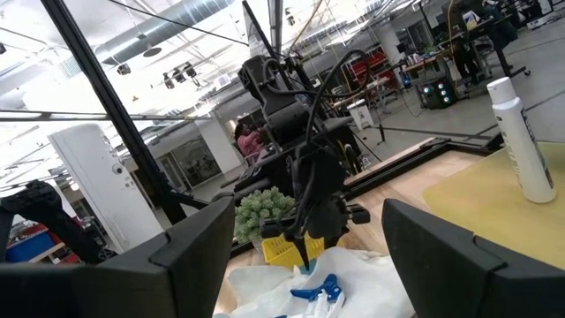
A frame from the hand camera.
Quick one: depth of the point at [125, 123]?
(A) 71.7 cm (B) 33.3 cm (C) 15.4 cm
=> A
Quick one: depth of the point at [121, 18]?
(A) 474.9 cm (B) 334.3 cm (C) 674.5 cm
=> B
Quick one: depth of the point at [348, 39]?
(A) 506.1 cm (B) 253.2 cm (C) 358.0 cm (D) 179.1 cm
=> A
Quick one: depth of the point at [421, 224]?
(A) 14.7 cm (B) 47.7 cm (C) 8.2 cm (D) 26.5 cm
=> C
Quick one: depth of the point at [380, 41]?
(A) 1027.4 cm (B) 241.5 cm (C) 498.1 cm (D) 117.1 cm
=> C
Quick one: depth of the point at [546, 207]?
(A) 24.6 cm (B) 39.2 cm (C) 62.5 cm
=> B
